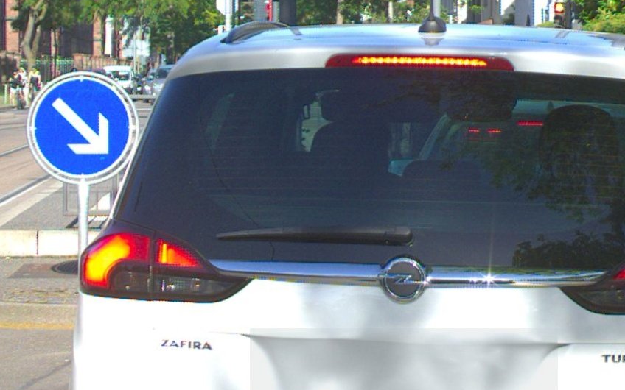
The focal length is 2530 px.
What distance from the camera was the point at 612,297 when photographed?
231 inches

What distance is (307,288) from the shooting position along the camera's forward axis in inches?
232

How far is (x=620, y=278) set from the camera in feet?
19.1

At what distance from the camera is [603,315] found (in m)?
5.82

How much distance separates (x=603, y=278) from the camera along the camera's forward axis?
5812mm

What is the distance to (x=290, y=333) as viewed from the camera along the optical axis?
19.3 feet

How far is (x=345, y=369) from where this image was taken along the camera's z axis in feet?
19.3

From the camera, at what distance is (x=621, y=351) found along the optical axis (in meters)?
5.81

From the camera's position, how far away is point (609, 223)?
5782mm
